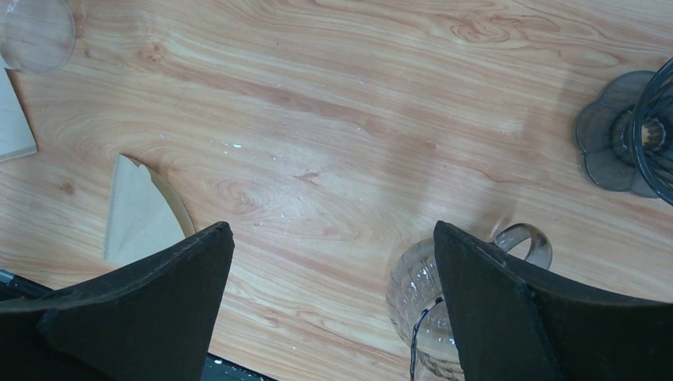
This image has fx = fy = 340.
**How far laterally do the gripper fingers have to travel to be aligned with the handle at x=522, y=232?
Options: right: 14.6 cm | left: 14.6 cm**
right: 14.6 cm

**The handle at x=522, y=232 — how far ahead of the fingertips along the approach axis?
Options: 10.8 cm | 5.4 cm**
5.4 cm

